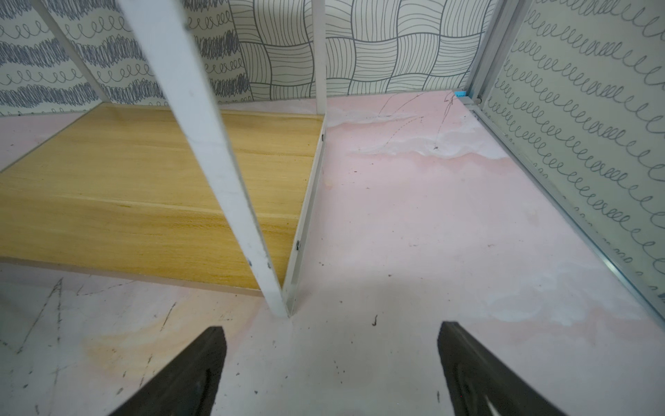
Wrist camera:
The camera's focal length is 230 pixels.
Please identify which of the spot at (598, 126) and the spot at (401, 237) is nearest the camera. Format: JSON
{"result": "spot at (401, 237)"}
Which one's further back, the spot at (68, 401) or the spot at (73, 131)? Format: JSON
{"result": "spot at (73, 131)"}
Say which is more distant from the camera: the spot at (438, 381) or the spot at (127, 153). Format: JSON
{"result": "spot at (127, 153)"}
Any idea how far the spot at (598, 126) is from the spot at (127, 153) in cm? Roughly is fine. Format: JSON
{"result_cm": 50}
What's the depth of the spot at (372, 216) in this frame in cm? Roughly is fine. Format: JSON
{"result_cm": 22}
